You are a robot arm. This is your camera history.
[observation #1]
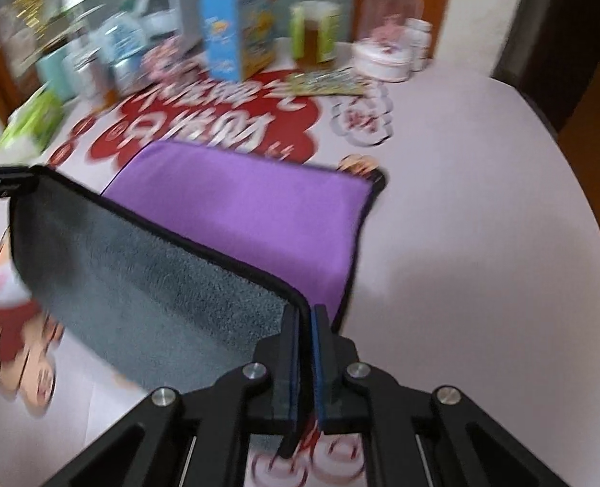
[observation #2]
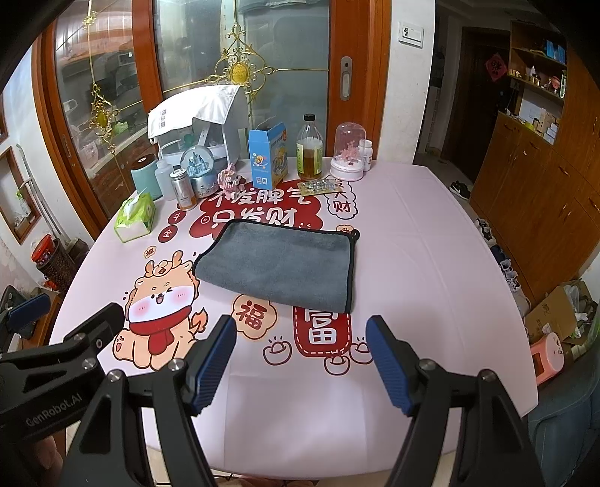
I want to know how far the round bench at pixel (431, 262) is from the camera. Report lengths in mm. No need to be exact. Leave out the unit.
447
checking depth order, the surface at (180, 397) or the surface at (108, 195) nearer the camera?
surface at (180, 397)
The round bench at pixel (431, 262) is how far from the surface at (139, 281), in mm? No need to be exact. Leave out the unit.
650
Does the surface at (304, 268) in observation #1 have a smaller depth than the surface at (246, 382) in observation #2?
Yes
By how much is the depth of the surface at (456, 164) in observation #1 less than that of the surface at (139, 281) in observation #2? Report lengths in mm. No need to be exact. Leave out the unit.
95
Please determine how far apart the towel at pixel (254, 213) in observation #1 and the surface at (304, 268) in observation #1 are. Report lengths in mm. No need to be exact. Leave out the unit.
71
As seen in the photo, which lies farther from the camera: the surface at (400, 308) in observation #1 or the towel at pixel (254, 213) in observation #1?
towel at pixel (254, 213) in observation #1
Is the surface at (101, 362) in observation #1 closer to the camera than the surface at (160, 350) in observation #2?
Yes
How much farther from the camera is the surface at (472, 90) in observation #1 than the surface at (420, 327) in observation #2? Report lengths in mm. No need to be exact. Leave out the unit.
93
